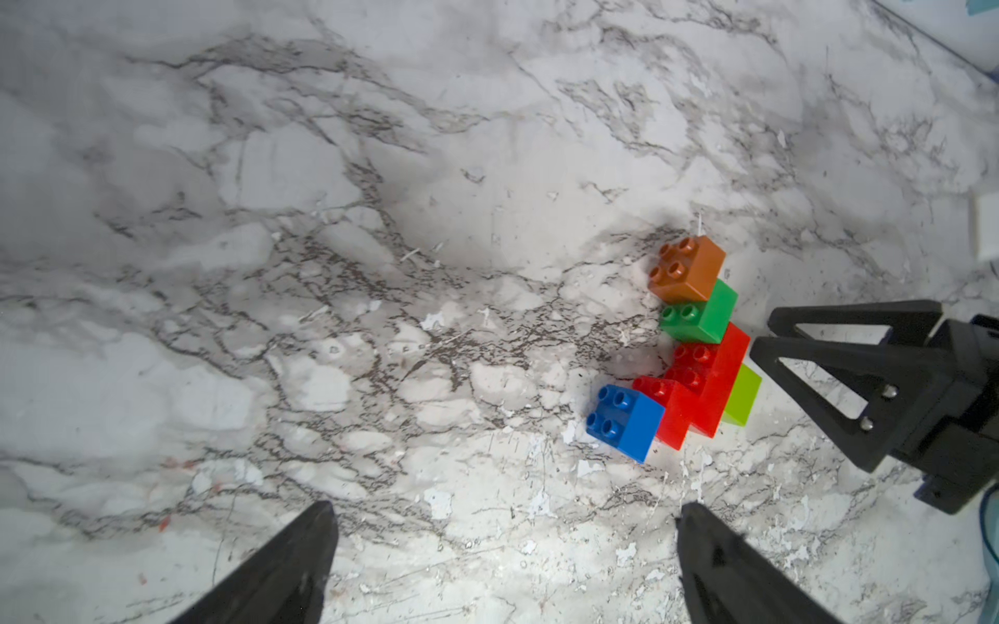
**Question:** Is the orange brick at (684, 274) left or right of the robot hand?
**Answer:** Right

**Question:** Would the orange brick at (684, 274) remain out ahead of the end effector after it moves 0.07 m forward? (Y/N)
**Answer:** Y

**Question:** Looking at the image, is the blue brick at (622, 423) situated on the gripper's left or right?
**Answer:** Right

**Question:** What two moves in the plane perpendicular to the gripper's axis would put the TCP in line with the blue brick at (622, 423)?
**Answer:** 64 mm right; 45 mm down

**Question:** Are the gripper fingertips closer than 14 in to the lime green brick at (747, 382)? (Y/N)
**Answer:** Y

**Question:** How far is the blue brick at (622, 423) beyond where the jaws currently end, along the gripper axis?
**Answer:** ~83 mm

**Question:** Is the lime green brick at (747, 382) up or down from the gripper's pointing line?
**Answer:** Down

